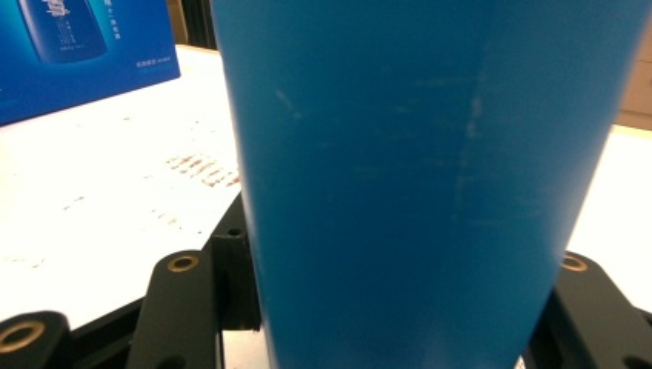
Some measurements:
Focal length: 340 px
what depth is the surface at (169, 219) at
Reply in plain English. The surface at (169, 219) sits 8.2 inches from the camera.
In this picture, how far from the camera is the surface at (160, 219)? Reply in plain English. The photo places the surface at (160, 219) at a depth of 8.2 inches.
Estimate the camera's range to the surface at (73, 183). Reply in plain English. The surface at (73, 183) lies at roughly 9.5 inches from the camera.
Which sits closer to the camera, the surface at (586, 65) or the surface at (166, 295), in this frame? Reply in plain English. In the depth comparison of the surface at (586, 65) and the surface at (166, 295), the closer one is the surface at (586, 65).
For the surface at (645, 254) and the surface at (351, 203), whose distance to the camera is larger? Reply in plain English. Comparing the surface at (351, 203) and the surface at (645, 254), the more distant object is the surface at (645, 254).
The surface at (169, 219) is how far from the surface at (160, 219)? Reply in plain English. In the real scene, the surface at (160, 219) and the surface at (169, 219) are separated by 0.2 inches, point to point.
